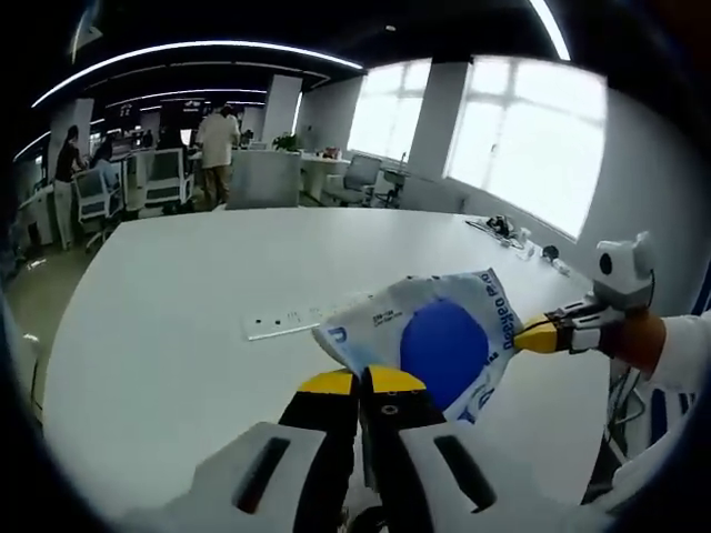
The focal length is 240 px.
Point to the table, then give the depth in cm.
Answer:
(167, 333), 25.9 cm

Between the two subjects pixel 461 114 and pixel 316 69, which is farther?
pixel 316 69

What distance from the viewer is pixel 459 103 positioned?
2.16 m

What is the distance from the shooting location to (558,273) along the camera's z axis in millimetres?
964

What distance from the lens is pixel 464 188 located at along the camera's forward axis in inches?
93.76

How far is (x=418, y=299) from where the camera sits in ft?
0.55

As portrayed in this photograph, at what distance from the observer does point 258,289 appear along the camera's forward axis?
416 mm

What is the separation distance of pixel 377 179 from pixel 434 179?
0.74 meters

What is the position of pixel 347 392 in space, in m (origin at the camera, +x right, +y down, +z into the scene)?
(-0.007, 0.054, 0.088)

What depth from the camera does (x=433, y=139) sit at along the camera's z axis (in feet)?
8.46

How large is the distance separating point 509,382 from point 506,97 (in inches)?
109.74

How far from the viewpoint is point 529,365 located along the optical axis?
35.6 cm

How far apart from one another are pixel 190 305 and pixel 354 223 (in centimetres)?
62.7

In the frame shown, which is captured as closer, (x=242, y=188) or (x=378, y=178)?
(x=242, y=188)

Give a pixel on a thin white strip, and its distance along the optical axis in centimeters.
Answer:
[291,319], 36.9 centimeters

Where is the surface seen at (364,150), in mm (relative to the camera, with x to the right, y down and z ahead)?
(35, -2028, 3827)

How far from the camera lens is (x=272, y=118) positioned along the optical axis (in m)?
4.44

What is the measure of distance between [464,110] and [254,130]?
4.85 metres

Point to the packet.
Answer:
(439, 339)
